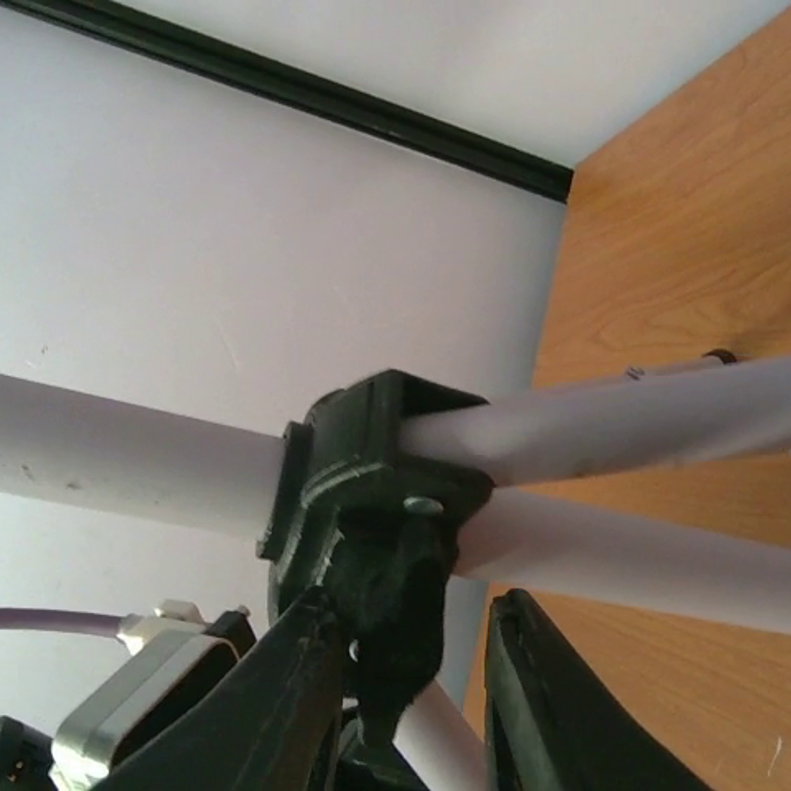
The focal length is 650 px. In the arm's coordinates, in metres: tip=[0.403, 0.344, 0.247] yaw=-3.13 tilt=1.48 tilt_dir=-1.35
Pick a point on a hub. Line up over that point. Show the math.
Hub: pixel (378, 478)
Spot straight below the gripper: (419, 612)
Offset right in the picture ≈ 0.014 m, after correcting for the viewing angle (in raw pixels, the point is left of the landing spot)
Offset up in the picture ≈ 0.011 m
Picture right, in the arm's axes = (cos(yaw), sin(yaw)) = (cos(-3.13), sin(-3.13)) = (-1.000, -0.012)
Picture up, in the arm's axes = (-sin(yaw), cos(yaw)) = (0.012, -1.000)
Move = offset right · picture right + offset up · picture up = 0.014 · (-1.000, -0.012) + 0.011 · (0.012, -1.000) = (-0.014, -0.011) m
Target = tip + move = (0.403, 0.344) + (-0.014, -0.011) = (0.389, 0.333) m
Distance to move = √((-0.014)² + (-0.011)²) = 0.018 m
Already lined up (within 0.02 m)? 0.018 < 0.02, so yes
